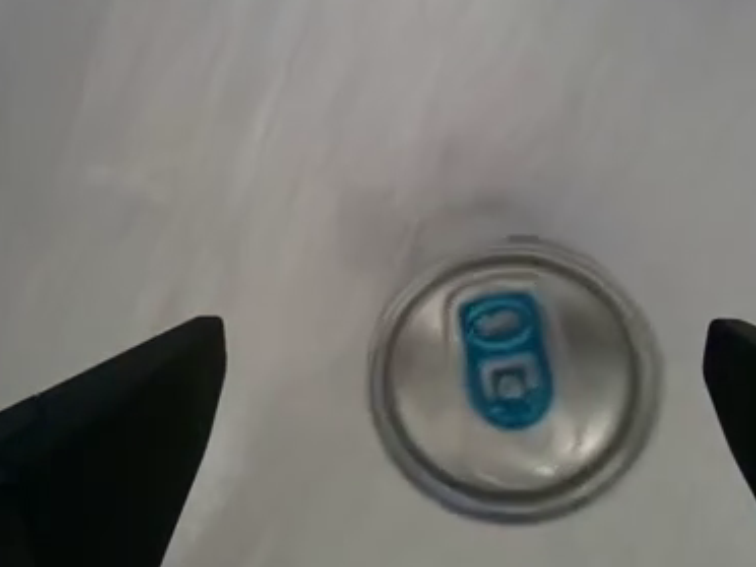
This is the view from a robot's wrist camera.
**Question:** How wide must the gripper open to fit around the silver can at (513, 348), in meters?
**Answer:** About 0.115 meters.

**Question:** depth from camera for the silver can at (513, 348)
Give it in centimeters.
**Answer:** Around 26.1 centimeters.

